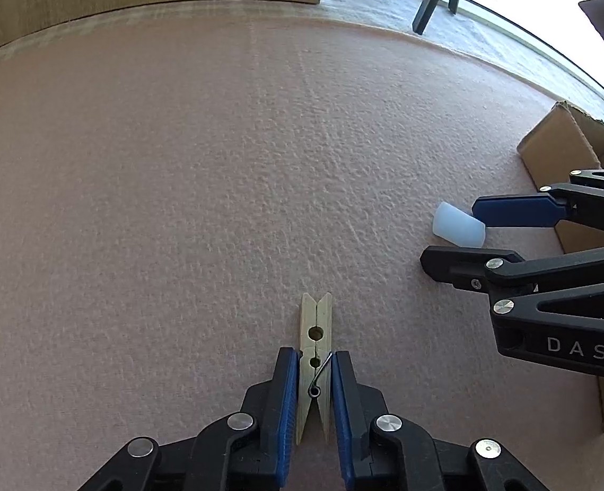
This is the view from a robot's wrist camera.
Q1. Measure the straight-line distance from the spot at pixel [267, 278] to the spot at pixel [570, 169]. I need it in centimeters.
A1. 22.6 centimeters

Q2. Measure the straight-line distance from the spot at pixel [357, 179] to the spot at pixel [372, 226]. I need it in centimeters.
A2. 2.9 centimeters

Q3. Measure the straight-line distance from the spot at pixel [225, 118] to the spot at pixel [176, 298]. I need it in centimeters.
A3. 10.5 centimeters

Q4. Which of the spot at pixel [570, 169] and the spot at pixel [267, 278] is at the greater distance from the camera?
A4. The spot at pixel [570, 169]

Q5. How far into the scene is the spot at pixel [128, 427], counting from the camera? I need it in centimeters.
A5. 9.9 centimeters

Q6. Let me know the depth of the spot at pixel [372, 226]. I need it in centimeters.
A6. 16.0 centimeters

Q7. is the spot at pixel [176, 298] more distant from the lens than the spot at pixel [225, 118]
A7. Nope

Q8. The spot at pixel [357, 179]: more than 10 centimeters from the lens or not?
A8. Yep

